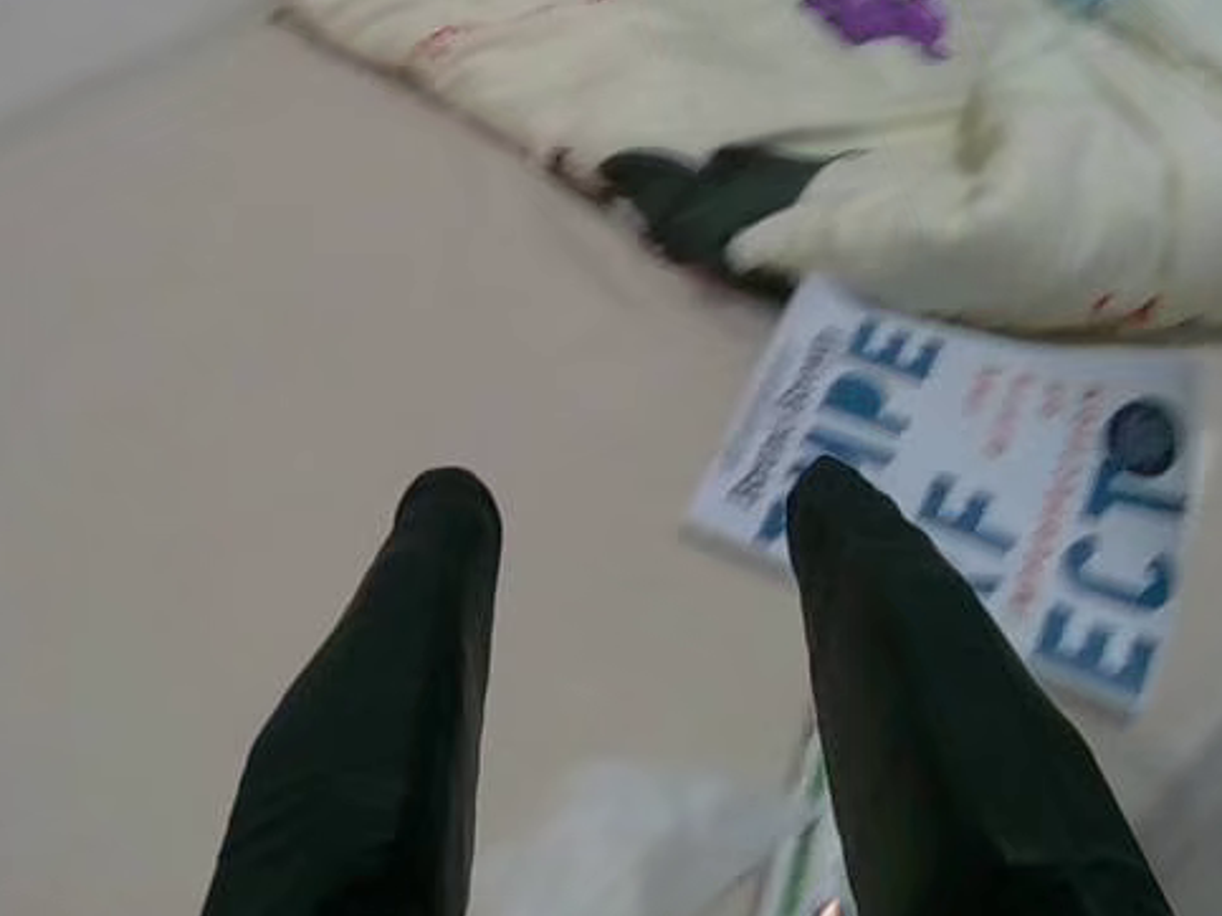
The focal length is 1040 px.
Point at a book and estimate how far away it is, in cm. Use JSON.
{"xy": [990, 476], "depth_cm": 44.3}
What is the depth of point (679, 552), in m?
0.459
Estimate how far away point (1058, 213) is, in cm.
45.1
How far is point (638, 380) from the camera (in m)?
0.529
